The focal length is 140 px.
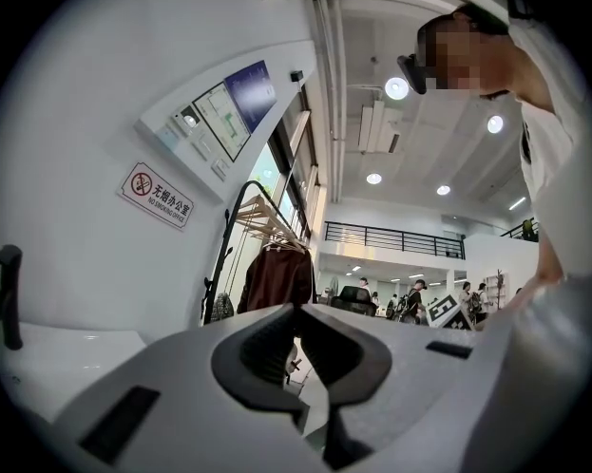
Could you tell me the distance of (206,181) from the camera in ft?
1.50

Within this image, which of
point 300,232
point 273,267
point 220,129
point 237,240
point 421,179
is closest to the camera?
point 220,129

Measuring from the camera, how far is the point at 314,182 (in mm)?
4178

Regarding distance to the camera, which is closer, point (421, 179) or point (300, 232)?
point (300, 232)

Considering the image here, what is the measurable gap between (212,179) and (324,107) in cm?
363.1

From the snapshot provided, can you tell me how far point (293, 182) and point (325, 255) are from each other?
3.97 m

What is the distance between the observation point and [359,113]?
3.04 m

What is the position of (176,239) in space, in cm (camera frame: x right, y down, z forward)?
(-41.8, 1.3, 41.4)

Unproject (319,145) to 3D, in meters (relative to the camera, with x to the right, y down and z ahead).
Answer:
(0.672, -2.560, 3.598)

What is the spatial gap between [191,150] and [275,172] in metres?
1.61

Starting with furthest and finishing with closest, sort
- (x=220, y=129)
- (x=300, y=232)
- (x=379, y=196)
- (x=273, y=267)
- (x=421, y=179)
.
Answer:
(x=379, y=196) > (x=421, y=179) > (x=300, y=232) > (x=273, y=267) > (x=220, y=129)

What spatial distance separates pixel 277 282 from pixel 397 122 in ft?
16.20

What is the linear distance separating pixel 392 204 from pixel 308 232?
434.3cm

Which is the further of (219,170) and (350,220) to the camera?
(350,220)

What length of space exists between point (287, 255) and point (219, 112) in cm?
104.5

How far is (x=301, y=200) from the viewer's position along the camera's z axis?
9.047 ft

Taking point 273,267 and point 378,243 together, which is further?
point 378,243

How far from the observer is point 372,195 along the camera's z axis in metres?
5.75

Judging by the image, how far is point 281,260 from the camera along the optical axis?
119.7 cm

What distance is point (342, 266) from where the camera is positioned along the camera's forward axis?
19.203ft

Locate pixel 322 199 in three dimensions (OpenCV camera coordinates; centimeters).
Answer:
(95.6, -131.8, 499.7)

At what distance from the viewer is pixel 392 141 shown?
3027 mm

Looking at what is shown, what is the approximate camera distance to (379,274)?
557.0 cm
